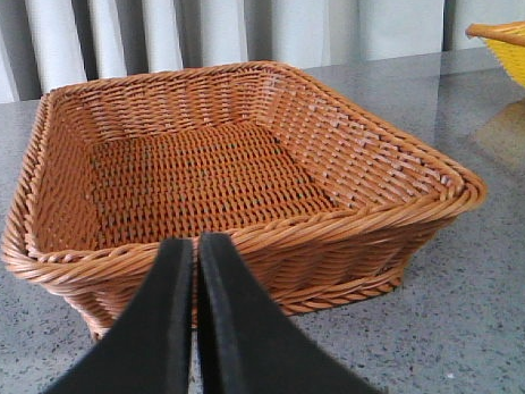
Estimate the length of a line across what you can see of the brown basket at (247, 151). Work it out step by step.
Physical size ≈ 24.0 cm
Opposite edges: (9, 215), (461, 167)
Size in pixels = √((461 − 9)² + (215 − 167)²) = 455 px
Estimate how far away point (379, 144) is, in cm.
36.4
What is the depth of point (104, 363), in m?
0.069
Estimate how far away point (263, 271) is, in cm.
27.0
